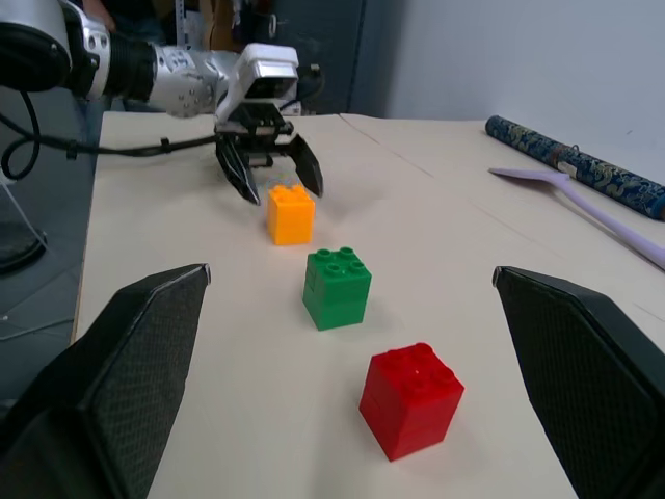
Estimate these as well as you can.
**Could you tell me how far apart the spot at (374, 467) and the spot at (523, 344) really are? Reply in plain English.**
Estimated: 12.3 centimeters.

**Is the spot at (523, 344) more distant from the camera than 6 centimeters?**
yes

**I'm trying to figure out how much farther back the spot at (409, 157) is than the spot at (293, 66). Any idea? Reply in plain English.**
by 25.6 centimeters

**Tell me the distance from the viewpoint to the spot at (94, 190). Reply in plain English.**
Roughly 38.1 centimeters from the viewpoint.

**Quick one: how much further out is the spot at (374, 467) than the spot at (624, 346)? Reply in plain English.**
Depth difference is 12.0 centimeters.

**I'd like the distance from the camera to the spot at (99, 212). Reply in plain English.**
Approximately 34.7 centimeters.

